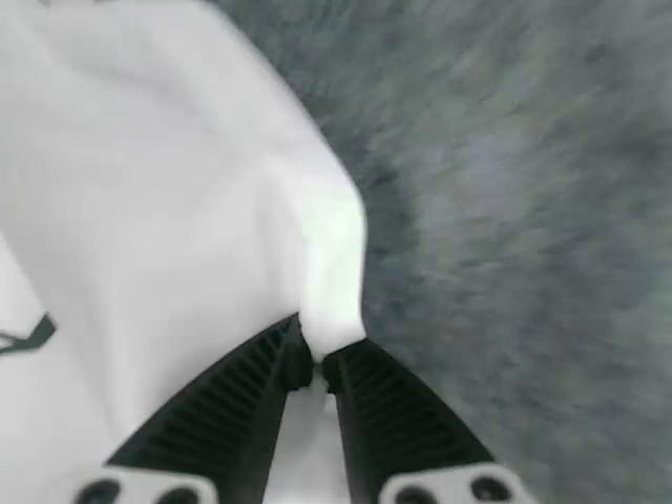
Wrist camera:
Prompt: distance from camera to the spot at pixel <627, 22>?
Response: It's about 12.3 cm away.

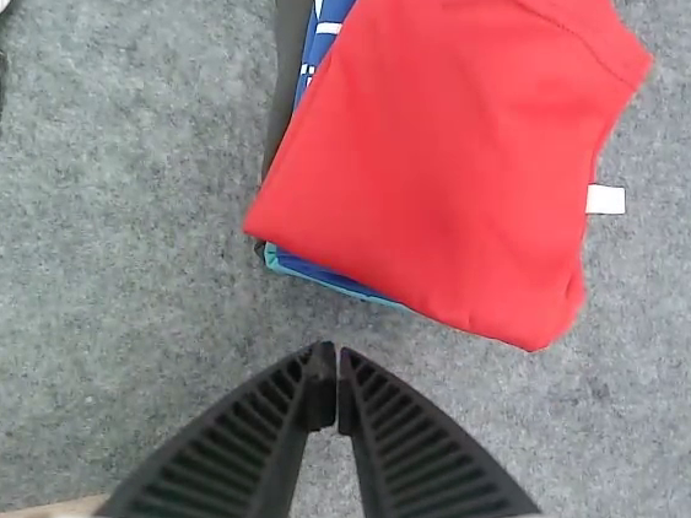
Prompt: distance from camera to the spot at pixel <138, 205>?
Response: It's about 26.8 cm away.

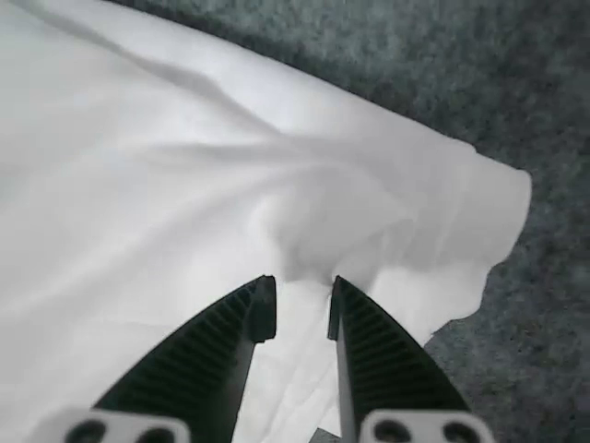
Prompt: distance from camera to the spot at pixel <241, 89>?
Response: It's about 12.6 cm away.

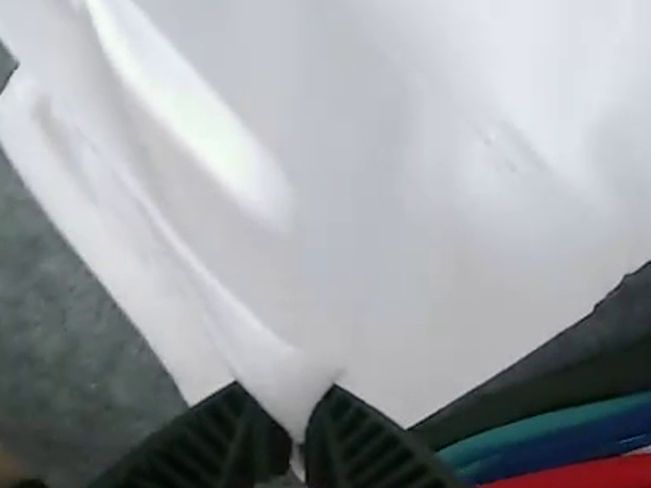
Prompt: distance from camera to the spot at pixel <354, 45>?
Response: It's about 18.1 cm away.

